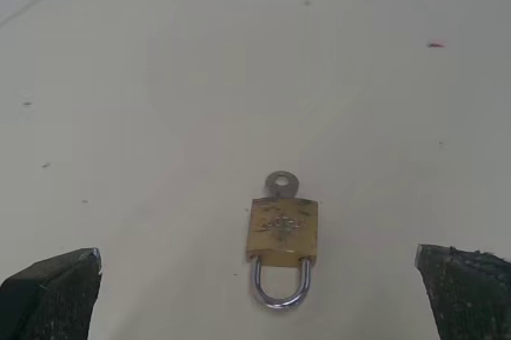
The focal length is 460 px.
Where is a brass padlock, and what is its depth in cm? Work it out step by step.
Pixel: (281, 240)
Edges: (248, 238), (316, 242)
Size in the image = √((316 − 248)² + (242 − 238)²) = 68 px
Physical size ≈ 2.3 cm
Depth = focal length × physical size ÷ size in the image = 460 × 2.3 ÷ 68 = 15.6 cm
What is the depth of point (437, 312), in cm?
9.6
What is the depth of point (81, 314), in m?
0.091
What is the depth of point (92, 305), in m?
0.098
